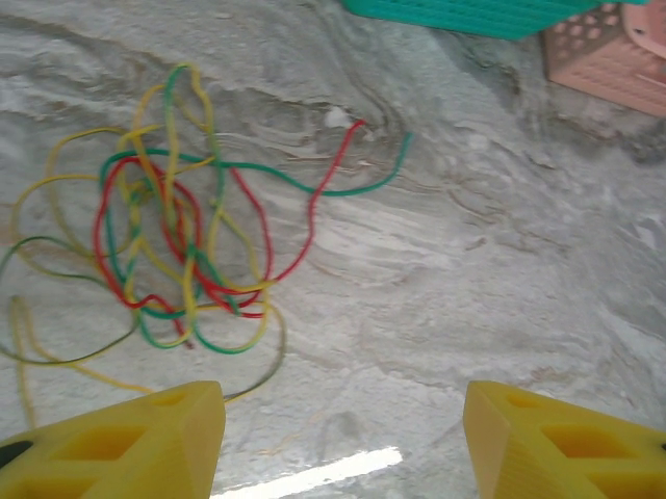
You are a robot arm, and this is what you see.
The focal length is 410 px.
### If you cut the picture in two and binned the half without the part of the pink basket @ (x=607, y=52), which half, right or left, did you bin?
Left.

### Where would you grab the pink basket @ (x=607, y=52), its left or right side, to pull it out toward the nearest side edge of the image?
Right.

